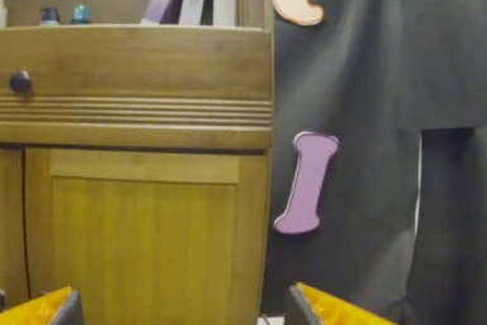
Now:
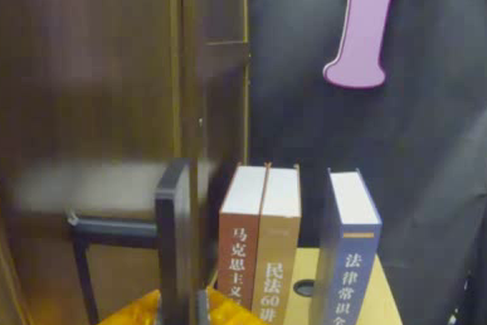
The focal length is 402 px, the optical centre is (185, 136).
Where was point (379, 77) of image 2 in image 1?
[314, 224]
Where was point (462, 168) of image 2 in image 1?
[379, 284]
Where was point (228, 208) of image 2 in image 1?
out of view
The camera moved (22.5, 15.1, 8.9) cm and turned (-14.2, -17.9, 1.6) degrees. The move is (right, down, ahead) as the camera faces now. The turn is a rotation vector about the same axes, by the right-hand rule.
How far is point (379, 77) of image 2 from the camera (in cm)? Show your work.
In image 1: (314, 224)
Lens distortion: too large to triangulate
Depth ≈ 79.3 cm
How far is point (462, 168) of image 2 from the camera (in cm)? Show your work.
In image 1: (379, 284)
Lens distortion: too large to triangulate
Depth ≈ 78.7 cm
